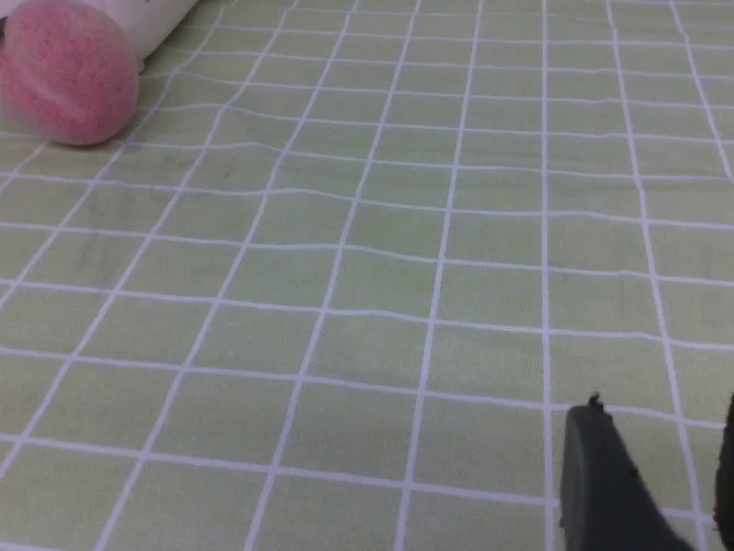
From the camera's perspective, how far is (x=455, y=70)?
460 millimetres

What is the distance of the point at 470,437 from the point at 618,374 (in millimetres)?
67

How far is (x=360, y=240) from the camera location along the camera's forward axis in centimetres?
33.8

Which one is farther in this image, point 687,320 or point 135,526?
point 687,320

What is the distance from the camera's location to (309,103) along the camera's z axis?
439mm

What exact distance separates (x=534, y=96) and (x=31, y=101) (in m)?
0.286

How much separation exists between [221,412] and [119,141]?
219 millimetres

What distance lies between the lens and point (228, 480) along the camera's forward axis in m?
0.246

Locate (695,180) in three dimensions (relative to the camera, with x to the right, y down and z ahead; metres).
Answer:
(0.170, -0.049, 0.355)

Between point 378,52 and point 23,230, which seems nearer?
point 23,230

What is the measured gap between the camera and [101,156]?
16.01 inches

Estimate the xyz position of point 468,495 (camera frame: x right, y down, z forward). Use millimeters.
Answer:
(35, 75, 235)

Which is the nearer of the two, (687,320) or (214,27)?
(687,320)

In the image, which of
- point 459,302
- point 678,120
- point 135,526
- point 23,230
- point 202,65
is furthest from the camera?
point 202,65

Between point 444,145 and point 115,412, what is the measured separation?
22.6 cm

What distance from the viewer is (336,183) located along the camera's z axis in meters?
0.373

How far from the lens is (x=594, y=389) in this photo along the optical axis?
0.264 m

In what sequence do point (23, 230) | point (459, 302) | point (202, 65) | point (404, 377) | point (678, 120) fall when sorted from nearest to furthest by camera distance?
point (404, 377) → point (459, 302) → point (23, 230) → point (678, 120) → point (202, 65)

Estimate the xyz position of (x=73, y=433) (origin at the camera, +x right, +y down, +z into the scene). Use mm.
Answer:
(-110, 60, 266)

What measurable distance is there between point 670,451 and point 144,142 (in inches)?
12.83

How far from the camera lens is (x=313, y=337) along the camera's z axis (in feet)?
0.962

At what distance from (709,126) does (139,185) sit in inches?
12.59

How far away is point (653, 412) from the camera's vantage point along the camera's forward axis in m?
0.255
